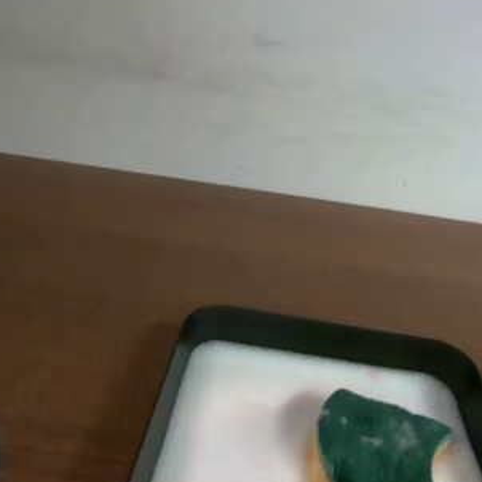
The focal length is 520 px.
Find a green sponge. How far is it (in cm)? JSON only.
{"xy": [377, 444], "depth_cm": 26.5}
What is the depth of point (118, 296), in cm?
39.8
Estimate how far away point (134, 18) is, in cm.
53.0
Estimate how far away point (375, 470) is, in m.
0.252
